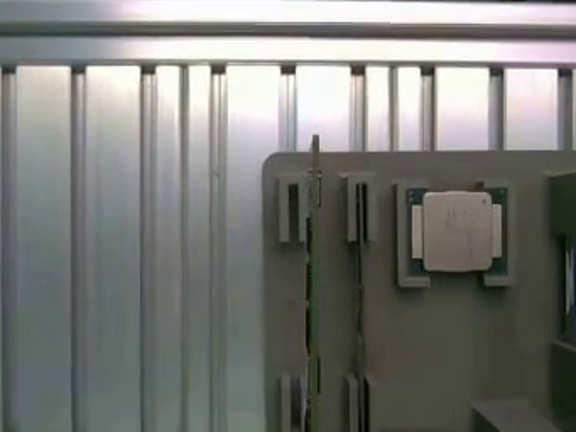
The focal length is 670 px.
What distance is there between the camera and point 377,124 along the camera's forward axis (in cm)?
38.2

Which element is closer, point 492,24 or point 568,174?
point 568,174

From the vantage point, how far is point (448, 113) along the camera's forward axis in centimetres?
38.3

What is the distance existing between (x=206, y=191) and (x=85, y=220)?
0.233 ft

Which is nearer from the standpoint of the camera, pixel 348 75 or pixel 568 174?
pixel 568 174

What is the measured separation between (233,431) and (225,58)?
0.696 feet

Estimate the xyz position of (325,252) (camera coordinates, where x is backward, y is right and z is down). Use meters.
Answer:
(-0.371, 0.021, 0.020)

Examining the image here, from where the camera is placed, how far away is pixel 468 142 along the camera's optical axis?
1.252 ft

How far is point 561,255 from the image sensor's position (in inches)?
14.75

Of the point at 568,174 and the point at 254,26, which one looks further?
the point at 254,26

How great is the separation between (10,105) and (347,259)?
0.690 feet

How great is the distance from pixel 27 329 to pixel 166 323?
7.9 centimetres

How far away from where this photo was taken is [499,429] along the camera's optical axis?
33.2 cm

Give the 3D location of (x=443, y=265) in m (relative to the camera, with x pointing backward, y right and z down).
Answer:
(-0.360, 0.084, 0.027)

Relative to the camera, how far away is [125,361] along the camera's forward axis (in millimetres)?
374

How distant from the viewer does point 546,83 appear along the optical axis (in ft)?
1.263

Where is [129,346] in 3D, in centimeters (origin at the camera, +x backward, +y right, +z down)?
(-37.5, -9.0, 7.4)

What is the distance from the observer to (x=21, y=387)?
1.224ft

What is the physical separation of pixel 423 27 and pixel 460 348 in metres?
0.183

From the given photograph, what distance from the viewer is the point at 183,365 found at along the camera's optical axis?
1.230 feet

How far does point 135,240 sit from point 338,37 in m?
0.164
